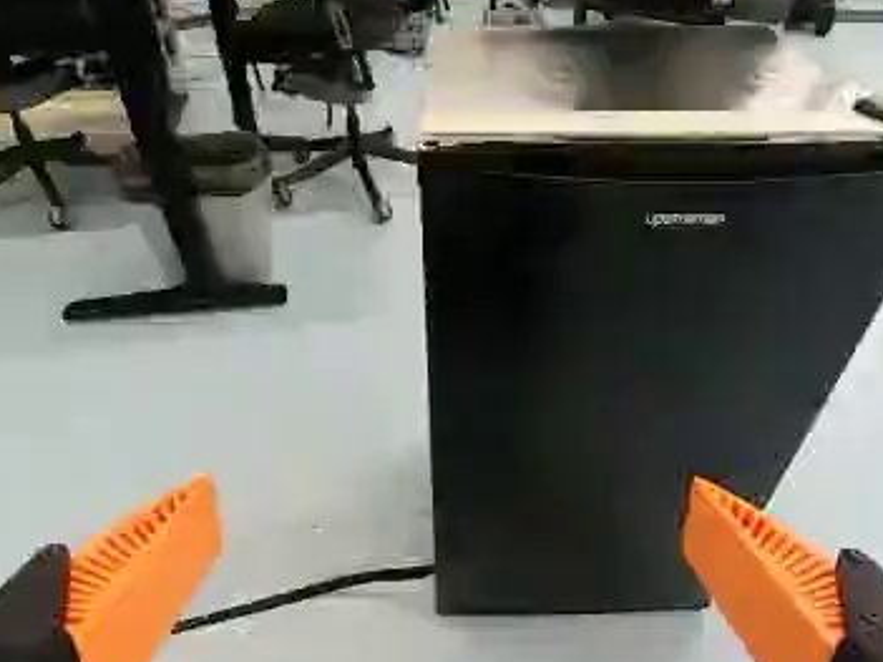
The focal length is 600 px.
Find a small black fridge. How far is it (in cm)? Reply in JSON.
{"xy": [599, 409], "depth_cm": 67.8}
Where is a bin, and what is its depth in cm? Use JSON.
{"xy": [220, 207], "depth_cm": 143.5}
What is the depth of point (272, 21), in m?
1.75
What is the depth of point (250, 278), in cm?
159.3
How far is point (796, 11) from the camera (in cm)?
402.4
